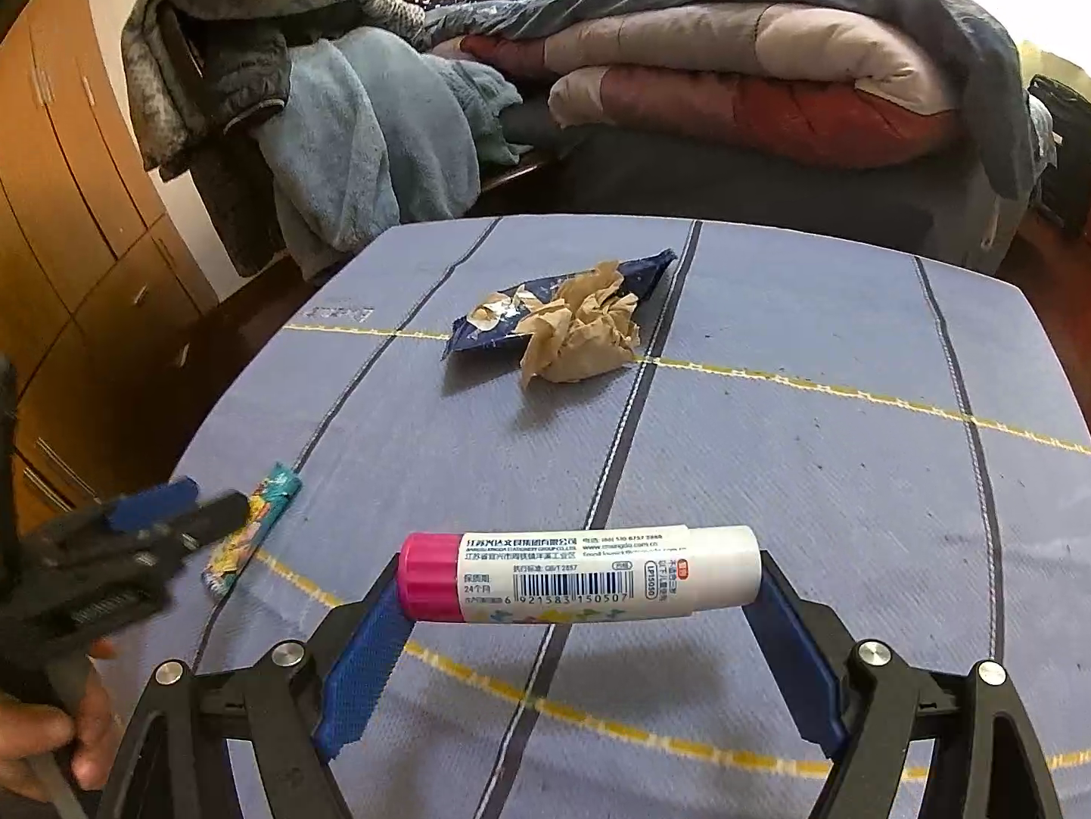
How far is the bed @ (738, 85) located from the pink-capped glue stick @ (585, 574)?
around 49.1 cm

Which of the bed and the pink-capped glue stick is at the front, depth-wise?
the pink-capped glue stick

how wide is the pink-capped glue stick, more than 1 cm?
yes

